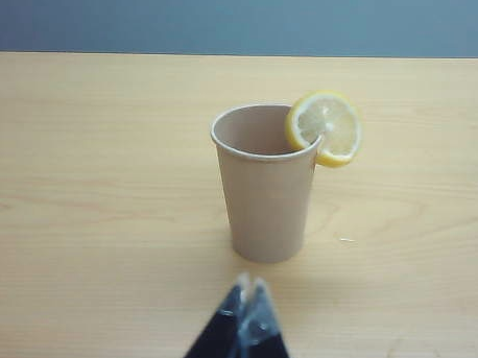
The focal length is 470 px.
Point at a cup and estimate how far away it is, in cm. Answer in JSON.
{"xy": [267, 176], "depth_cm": 29.0}
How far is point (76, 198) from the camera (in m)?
0.398
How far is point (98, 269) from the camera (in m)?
0.326
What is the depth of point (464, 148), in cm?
48.1
